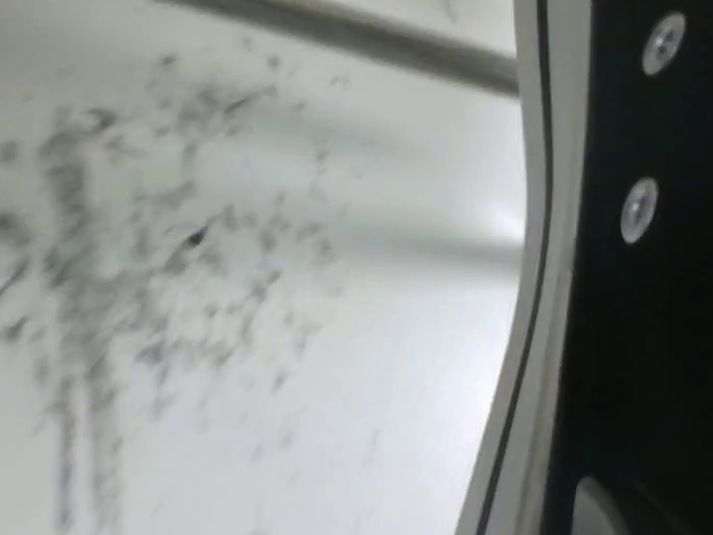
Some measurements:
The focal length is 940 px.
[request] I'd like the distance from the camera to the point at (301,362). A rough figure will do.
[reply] That's 31 centimeters.
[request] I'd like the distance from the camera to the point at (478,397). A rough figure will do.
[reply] That's 33 centimeters.
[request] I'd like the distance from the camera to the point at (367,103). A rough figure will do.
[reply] That's 33 centimeters.
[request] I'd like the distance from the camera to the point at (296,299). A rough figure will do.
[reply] That's 31 centimeters.
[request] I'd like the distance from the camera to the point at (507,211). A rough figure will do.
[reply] That's 34 centimeters.
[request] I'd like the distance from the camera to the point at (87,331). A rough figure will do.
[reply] That's 29 centimeters.
